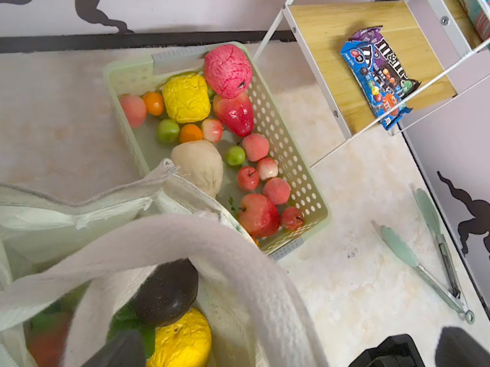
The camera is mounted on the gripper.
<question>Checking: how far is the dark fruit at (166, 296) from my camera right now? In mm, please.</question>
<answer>293 mm</answer>
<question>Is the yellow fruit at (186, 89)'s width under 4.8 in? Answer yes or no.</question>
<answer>yes</answer>
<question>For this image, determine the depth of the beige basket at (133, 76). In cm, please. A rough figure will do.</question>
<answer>43 cm</answer>
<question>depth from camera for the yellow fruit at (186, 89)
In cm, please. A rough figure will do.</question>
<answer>46 cm</answer>
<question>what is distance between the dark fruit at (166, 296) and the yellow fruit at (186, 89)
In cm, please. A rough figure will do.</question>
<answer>27 cm</answer>
